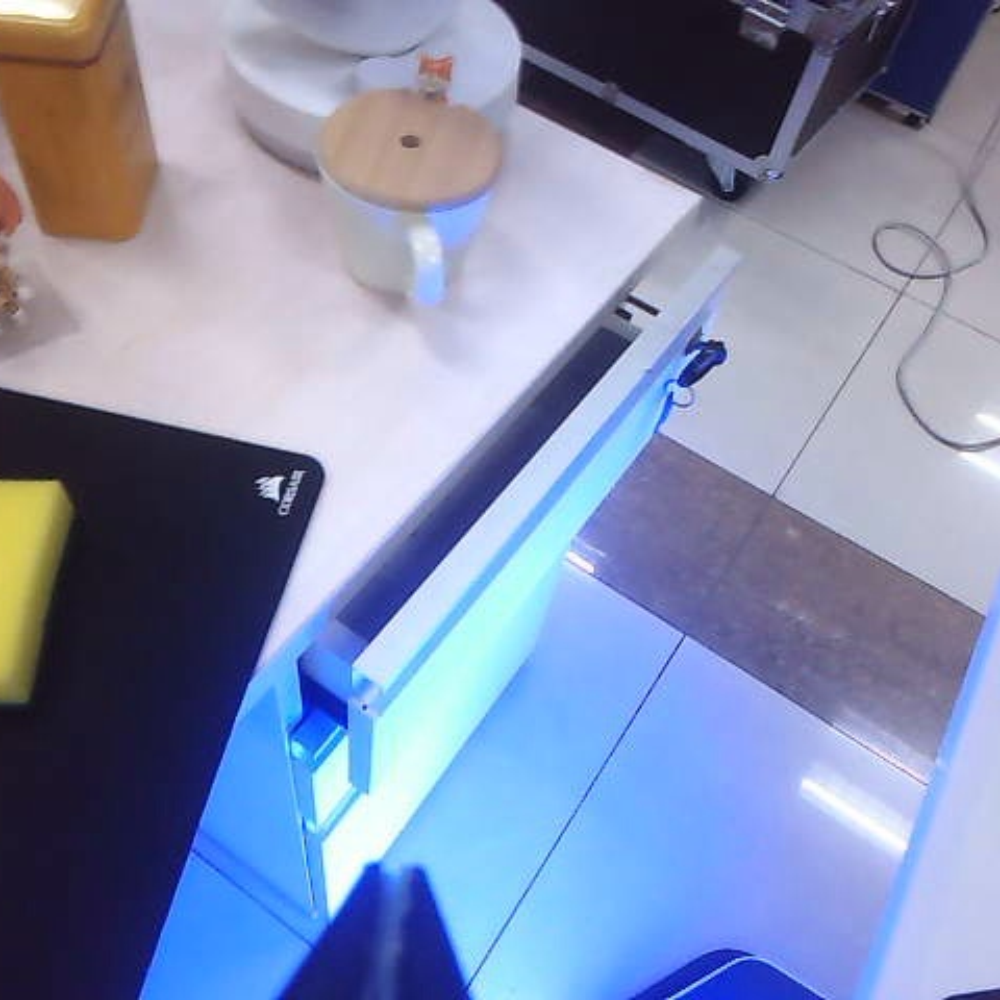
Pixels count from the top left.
How far away along the pointing direction is the drawer @ (513,542) from the gripper fingertips? Roughly is fine. -> 0.37 m
From the wrist camera view, is the drawer @ (513,542) on the gripper's left side? -> No
